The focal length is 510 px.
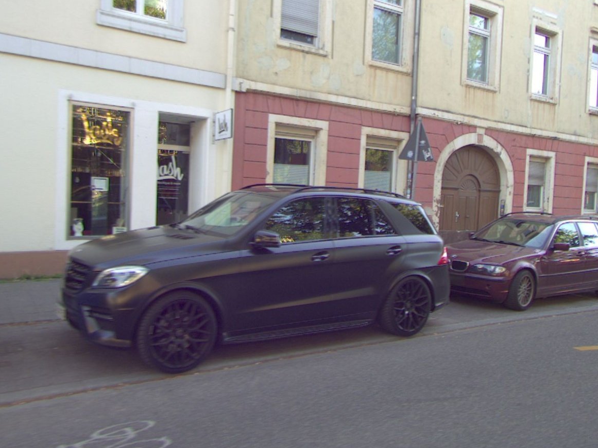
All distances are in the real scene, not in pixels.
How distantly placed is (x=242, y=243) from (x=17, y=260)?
4824 millimetres

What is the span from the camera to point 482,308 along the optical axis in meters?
7.77

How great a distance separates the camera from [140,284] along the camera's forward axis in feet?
14.3

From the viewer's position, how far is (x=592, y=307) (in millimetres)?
8508

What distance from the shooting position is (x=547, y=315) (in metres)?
7.65

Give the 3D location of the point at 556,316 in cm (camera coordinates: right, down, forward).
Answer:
(370, 128, 756)

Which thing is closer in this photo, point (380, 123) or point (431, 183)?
point (380, 123)

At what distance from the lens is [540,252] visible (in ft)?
27.5

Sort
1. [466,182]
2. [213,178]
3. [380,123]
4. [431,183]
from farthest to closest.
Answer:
[466,182] > [431,183] > [380,123] > [213,178]

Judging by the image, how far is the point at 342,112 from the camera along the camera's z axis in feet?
37.5

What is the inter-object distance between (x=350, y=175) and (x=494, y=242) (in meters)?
3.97

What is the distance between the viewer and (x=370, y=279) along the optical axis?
5.82 m

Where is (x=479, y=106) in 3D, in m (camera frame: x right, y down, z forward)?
(4.80, -3.02, 13.73)

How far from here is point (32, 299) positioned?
265 inches

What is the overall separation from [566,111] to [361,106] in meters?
8.10

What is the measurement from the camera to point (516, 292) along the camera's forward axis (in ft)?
26.1

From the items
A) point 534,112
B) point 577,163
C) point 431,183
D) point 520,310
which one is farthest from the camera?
point 577,163

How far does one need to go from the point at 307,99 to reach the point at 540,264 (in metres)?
5.51

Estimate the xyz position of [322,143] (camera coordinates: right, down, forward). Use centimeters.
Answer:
(52, -172, 1122)

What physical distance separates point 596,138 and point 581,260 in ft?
32.2

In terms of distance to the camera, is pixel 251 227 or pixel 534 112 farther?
pixel 534 112

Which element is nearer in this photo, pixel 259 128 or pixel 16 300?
pixel 16 300

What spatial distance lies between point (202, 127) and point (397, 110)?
16.4 ft
